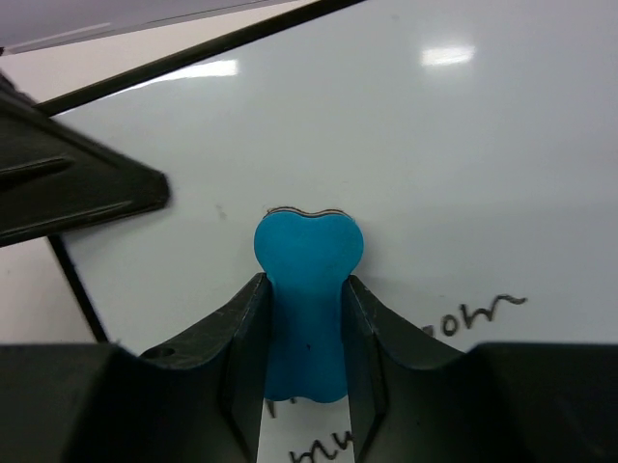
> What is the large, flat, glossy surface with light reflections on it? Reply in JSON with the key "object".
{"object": "whiteboard"}
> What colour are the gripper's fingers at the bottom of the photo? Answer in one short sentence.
The gripper's fingers are black.
> Give me the range from the camera to the point at (567, 37). Give it in centimeters. No need to be exact.
14 centimeters from the camera.
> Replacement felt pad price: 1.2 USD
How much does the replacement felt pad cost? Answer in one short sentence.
The replacement felt pad costs 1.2 USD.
> Compared to the point at (256, 154), how much farther from the lens is the point at (55, 49)? Give it in centimeters. No need to be exact.
Around 32 centimeters, I think.
> Along the viewing direction, how far away is the blue bone-shaped eraser at (307, 280)? Give it in centimeters. No need to be exact.
I'd estimate 13 centimeters.
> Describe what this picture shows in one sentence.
Black gripper fingers hold a blue, bone-shaped eraser against a whiteboard that has some dark handwriting on it.
